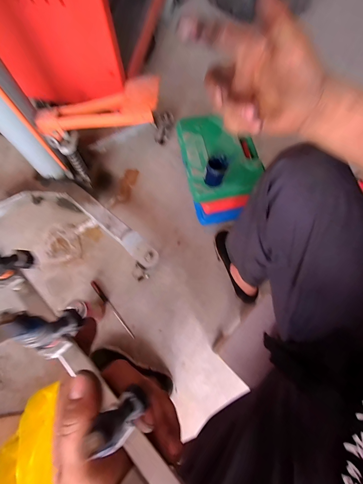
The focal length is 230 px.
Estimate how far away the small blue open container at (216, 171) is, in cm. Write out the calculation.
Opposite edges: (220, 155), (211, 187)
True size ~ 9.2 cm
Size in pixels = sqrt((220 - 211)**2 + (187 - 155)**2) = 33 px
Distance from the camera = focal length * true size / size in pixels = 230 * 9.2 / 33 = 64.1 cm
